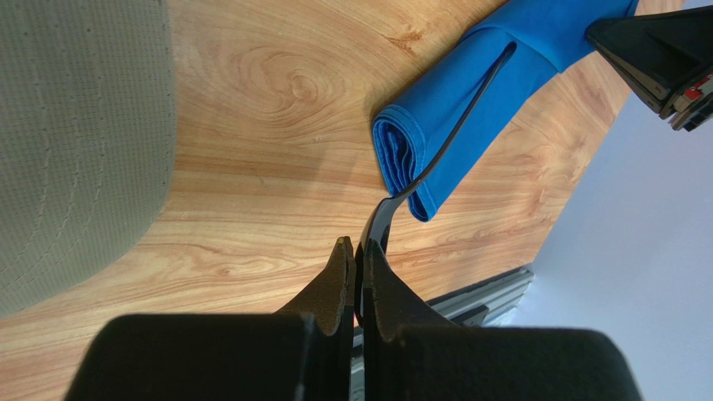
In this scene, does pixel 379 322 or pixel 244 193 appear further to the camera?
pixel 244 193

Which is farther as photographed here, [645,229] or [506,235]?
[645,229]

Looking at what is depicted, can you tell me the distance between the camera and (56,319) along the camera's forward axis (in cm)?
12.9

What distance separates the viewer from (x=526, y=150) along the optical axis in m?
0.360

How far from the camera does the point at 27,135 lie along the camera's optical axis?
75 millimetres

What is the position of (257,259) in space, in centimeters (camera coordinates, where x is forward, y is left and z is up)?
(18.3, 5.3, -2.8)

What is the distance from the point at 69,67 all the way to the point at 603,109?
1.840 ft

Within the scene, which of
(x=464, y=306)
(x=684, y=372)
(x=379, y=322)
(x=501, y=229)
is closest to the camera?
(x=379, y=322)

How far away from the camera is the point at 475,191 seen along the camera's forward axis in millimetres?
323

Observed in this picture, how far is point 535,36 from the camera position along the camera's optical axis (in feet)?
0.733

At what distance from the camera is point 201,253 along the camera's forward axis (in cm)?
15.8

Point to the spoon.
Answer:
(381, 222)

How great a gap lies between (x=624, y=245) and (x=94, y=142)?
68.5 centimetres

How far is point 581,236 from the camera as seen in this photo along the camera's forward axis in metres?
0.608

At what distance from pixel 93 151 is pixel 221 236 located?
81 millimetres

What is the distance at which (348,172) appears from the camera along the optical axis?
0.650ft

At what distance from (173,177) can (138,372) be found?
0.119m

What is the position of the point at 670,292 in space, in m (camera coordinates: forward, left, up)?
(0.536, -0.463, -0.132)
